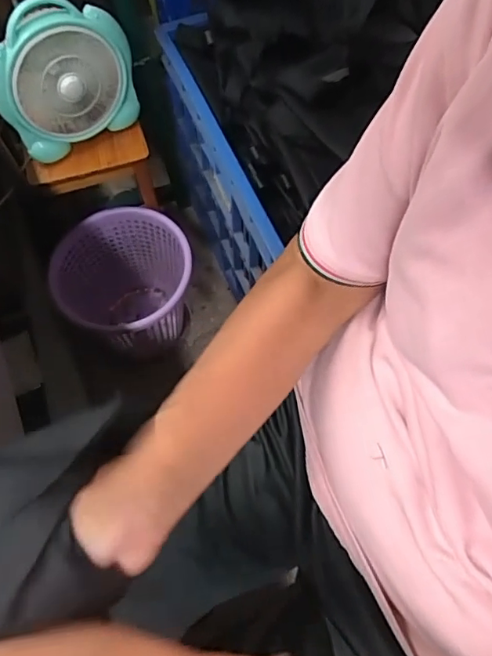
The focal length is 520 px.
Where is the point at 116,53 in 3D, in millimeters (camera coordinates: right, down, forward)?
(-221, -467, 821)

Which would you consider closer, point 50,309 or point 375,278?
point 375,278

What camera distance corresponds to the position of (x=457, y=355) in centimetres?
27.8

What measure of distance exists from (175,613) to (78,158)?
72.5cm

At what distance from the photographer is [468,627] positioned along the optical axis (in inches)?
13.08

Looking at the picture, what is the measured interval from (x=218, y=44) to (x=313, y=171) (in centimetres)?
28.9

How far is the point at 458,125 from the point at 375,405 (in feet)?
0.67

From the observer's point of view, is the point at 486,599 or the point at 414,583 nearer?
the point at 486,599

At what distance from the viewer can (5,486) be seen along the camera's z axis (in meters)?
0.25

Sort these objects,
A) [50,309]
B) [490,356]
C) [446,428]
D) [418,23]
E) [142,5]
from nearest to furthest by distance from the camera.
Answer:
[490,356] → [446,428] → [418,23] → [50,309] → [142,5]

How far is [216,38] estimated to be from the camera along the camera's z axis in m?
0.78

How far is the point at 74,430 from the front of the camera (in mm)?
268

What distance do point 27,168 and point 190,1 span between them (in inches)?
22.28

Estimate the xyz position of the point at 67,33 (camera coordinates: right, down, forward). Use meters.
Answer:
(-0.277, -0.458, 0.741)

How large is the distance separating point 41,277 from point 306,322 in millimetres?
772

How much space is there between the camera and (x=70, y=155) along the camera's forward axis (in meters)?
0.88

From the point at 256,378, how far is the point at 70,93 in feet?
2.22

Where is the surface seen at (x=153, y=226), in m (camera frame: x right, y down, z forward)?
(-0.193, -0.210, 1.037)

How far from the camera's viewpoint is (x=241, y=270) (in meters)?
1.10

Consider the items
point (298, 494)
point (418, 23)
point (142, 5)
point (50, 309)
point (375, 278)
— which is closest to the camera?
point (375, 278)

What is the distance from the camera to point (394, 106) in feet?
0.91

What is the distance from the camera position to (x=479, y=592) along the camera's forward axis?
31.6 centimetres

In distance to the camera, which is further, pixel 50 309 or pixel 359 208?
pixel 50 309
